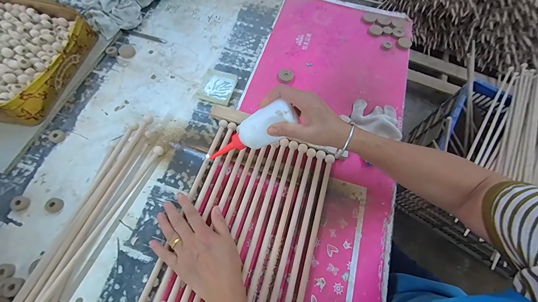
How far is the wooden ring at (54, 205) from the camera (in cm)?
42.9
